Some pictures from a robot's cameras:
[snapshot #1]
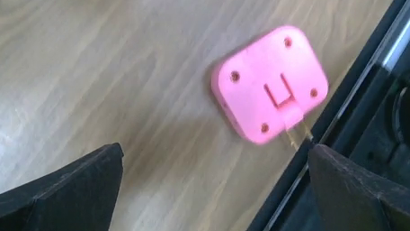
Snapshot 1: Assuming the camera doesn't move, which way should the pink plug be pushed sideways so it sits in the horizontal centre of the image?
Left
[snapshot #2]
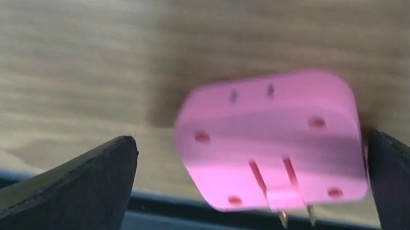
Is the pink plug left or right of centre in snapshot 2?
Right
